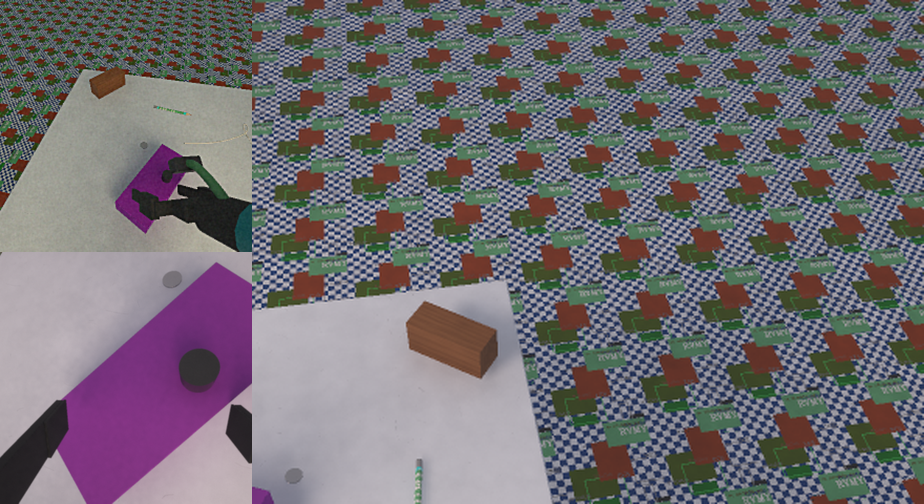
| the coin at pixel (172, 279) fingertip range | 180 mm. |
